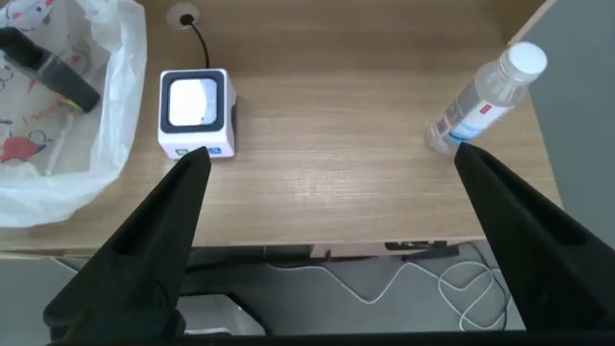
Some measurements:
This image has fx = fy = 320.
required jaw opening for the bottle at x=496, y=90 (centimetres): 5.0
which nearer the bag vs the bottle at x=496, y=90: bottle
